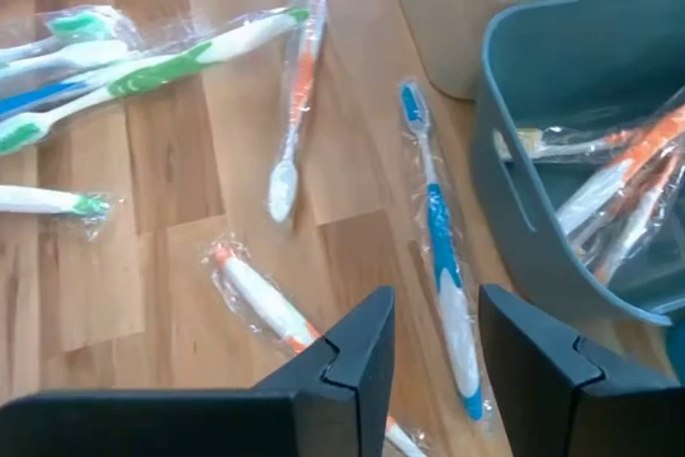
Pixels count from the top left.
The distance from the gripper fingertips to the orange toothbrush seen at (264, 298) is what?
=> about 4.5 in
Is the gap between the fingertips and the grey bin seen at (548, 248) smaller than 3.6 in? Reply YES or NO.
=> YES
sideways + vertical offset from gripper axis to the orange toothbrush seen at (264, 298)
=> left by 3.0 in and down by 1.7 in
